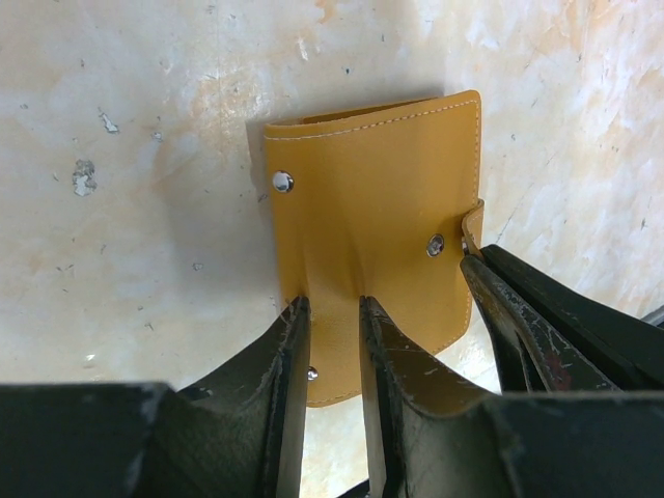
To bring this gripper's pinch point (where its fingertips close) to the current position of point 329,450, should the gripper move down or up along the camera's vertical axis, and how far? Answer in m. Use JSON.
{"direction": "down", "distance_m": 0.070}

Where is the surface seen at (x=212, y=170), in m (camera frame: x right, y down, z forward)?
(-0.034, -0.023, 0.129)

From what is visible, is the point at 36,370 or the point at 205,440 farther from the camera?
the point at 36,370

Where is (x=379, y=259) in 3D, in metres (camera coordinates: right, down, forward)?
(0.016, 0.004, 0.153)

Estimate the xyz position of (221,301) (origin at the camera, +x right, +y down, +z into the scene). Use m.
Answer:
(-0.035, 0.017, 0.144)

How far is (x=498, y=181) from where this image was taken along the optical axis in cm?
19.8

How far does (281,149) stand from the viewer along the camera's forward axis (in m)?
0.129

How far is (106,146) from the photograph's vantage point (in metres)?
0.113

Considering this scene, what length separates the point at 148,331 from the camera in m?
0.134

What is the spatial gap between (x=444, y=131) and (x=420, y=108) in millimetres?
13

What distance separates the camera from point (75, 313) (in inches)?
4.78

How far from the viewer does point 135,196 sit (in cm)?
12.0

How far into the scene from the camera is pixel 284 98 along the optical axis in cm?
13.3

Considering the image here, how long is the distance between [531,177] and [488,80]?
5.8cm

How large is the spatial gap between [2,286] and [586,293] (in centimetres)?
29.2

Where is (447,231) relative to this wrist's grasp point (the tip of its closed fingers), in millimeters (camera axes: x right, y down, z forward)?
(42, -26, 15)

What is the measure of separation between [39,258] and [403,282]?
111 millimetres

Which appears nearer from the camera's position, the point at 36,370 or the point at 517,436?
the point at 517,436

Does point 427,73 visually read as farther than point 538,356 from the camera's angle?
Yes

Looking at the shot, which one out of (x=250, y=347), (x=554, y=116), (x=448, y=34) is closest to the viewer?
(x=250, y=347)

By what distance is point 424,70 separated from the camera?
15.7cm

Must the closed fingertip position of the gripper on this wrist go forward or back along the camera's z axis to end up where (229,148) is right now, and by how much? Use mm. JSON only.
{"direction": "back", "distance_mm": 20}

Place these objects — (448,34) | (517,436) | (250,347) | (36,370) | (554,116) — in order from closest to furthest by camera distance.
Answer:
(517,436) < (250,347) < (36,370) < (448,34) < (554,116)

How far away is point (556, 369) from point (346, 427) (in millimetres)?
113

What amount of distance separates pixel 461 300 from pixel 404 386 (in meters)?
0.112

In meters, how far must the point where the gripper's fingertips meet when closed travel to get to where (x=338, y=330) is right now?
0.011

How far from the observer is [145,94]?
114mm
